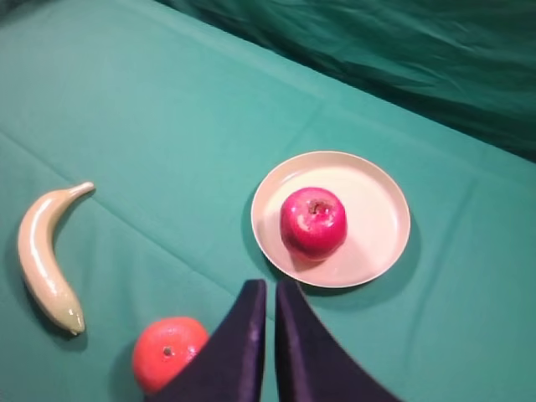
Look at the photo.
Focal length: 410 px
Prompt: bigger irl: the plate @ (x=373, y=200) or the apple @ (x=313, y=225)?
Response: the plate

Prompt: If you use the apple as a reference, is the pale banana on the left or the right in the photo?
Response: left

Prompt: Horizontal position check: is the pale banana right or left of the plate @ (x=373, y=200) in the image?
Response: left

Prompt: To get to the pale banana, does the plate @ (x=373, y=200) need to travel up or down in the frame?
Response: down

